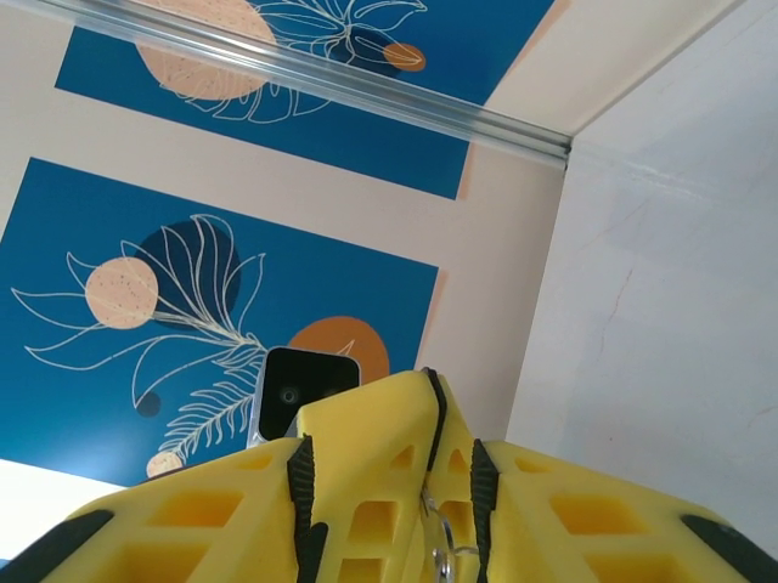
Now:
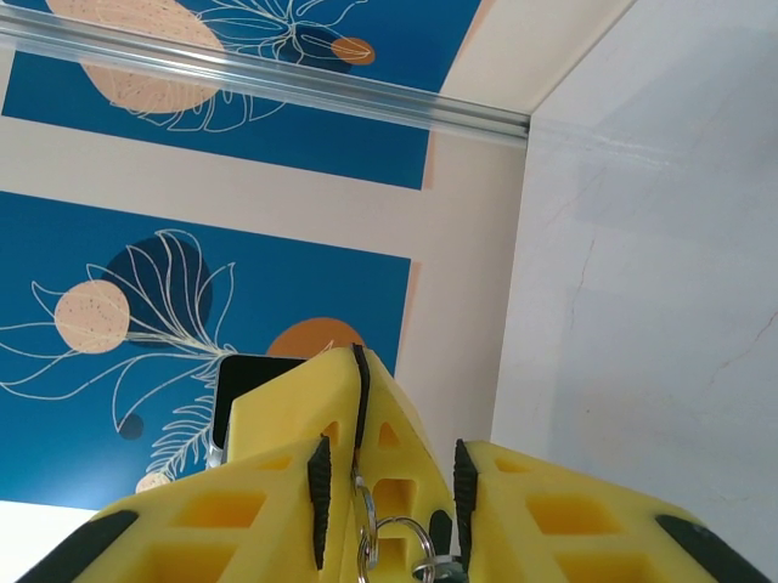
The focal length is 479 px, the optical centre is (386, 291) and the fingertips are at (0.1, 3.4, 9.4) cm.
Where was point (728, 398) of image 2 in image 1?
[765, 446]
